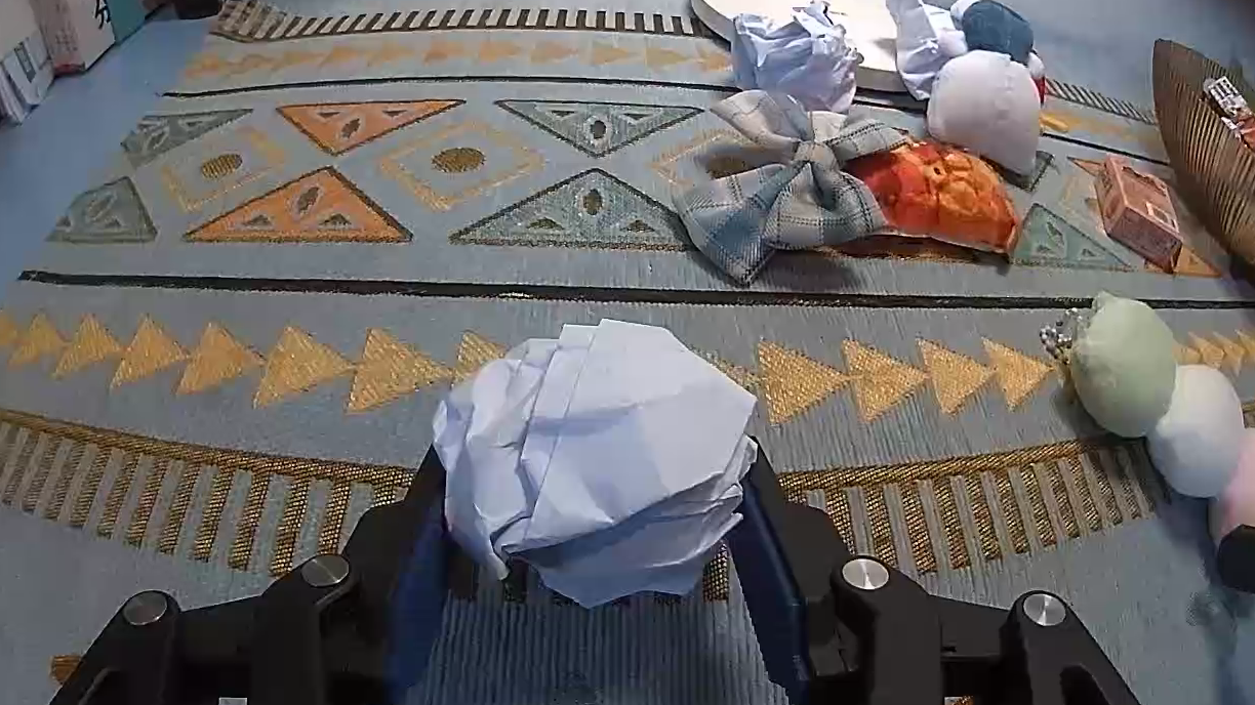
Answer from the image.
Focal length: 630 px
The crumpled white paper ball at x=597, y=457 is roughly 5.0 cm across.
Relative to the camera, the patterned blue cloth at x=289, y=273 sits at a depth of 18.0 cm.
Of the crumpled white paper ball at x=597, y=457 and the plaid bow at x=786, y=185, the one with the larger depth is the plaid bow.
